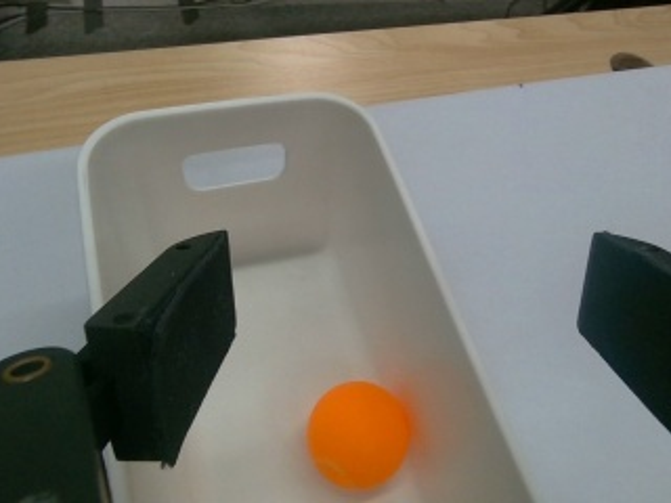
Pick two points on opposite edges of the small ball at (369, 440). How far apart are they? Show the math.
Physical size: about 4.3 cm
Endpoints: (314, 413), (404, 458)
Size in pixels = sqrt((404 - 314)^2 + (458 - 413)^2) = 101 px
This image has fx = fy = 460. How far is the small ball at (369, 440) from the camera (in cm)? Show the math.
Distance from the camera = focal length * physical size / size in pixels = 460 * 4.3 / 101 = 19.6 cm
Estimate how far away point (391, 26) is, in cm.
153.6
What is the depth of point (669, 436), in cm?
23.0
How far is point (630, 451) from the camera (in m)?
0.22
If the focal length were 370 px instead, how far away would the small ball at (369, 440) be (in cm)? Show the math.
Distance from the camera = focal length * physical size / size in pixels = 370 * 4.3 / 101 = 15.8 cm
